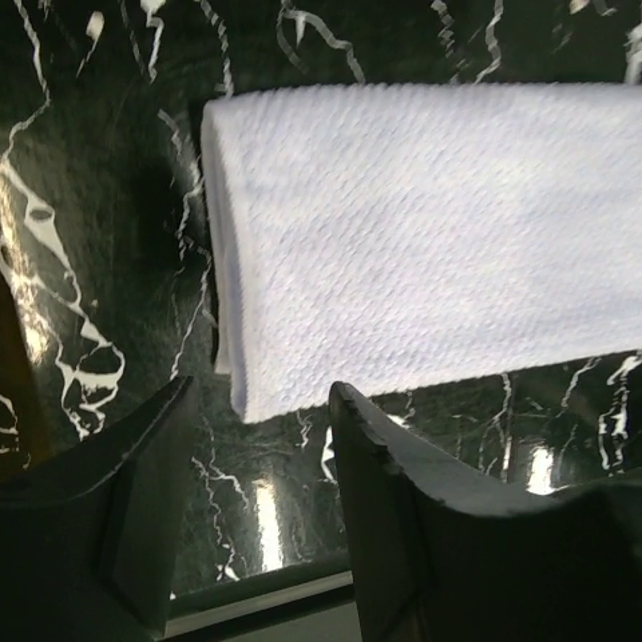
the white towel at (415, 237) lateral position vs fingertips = right: 6.0 cm
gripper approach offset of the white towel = 8.0 cm
